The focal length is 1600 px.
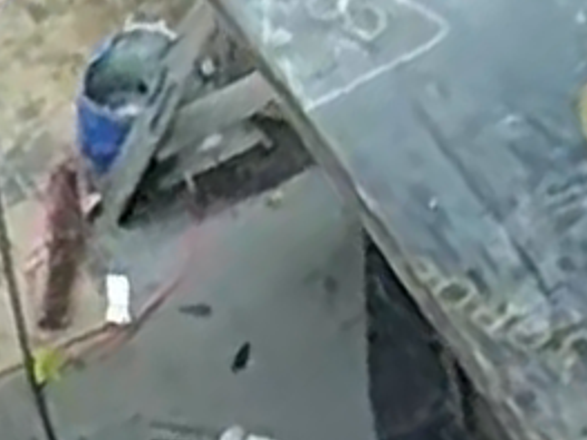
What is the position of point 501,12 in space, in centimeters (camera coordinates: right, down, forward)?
(8.3, -8.4, 66.8)

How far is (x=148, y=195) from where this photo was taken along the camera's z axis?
5.357ft

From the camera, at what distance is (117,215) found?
62.27 inches

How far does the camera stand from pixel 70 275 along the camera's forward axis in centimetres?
152.0

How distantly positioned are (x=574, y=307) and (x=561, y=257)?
0.021 metres

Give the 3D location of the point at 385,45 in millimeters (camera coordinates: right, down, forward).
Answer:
(36, -69, 654)

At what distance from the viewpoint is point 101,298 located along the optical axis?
1.533 m

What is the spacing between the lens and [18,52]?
5.556ft

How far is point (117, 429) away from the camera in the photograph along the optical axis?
1484mm

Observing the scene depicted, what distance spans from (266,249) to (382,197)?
3.238ft

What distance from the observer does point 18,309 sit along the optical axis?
151.4 centimetres

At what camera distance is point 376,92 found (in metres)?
0.637

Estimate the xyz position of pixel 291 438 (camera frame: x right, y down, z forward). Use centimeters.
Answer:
(-0.2, 20.7, 152.7)

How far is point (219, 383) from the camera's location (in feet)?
5.045
